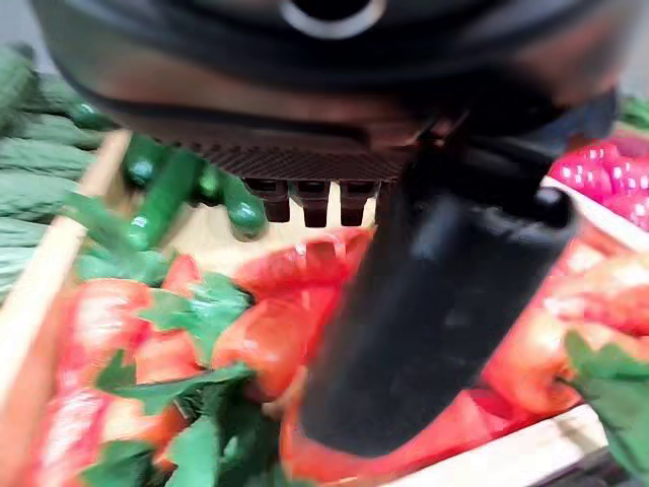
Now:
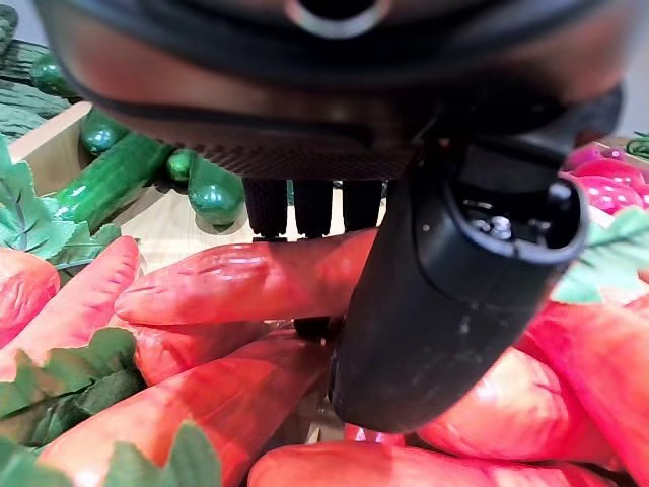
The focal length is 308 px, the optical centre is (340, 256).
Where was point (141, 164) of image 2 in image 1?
[180, 189]
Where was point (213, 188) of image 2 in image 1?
[244, 205]
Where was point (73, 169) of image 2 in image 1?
[126, 199]
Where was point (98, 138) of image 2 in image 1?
[141, 168]
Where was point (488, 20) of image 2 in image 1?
on the gripper
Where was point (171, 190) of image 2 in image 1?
[205, 205]
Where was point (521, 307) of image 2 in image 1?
on the gripper
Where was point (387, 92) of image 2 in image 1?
on the gripper
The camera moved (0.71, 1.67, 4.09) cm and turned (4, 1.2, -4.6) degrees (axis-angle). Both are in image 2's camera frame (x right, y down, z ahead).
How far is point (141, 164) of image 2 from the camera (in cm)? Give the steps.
Same point in image 1: (180, 189)
Lens distortion: small
With the camera's turn undone = (180, 189) rotated by (-4, -1.2, 4.6) degrees = (179, 198)
Parallax in x = 179 − 141 = 38 px
Pixels from centre = 179 − 340 = -161 px
Depth = (focal length × move right − pixels from centre × move ahead) / parallax = (308 × 0.71 − (-161) × 4.09) / 38 = (218.68 − (-658.49)) / 38 = 877.17 / 38 = 23.1 cm
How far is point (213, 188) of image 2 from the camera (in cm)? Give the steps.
Same point in image 1: (244, 205)
Lens distortion: small
With the camera's turn undone = (244, 205) rotated by (-4, -1.2, 4.6) degrees = (241, 219)
Parallax in y = 219 − 188 = 31 px
Pixels from centre = 219 − 256 = -37 px
Depth = (focal length × move down − pixels from centre × move ahead) / parallax = (308 × 1.67 − (-37) × 4.09) / 31 = (514.36 − (-151.33)) / 31 = 665.69 / 31 = 21.5 cm
